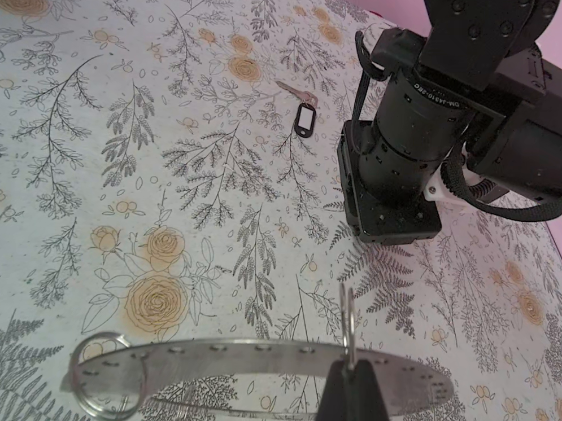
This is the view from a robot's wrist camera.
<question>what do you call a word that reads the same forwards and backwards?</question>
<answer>a palindrome</answer>
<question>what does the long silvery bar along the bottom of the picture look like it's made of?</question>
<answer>it looks like it's made of metal.</answer>
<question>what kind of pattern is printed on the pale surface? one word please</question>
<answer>floral</answer>
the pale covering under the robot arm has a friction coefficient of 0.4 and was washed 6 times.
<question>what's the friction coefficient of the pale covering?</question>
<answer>its friction coefficient is 0.4.</answer>
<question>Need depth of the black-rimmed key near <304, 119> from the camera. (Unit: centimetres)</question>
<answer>The depth at the black-rimmed key near <304, 119> is 43.6 cm.</answer>
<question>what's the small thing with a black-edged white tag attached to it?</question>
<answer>a key</answer>
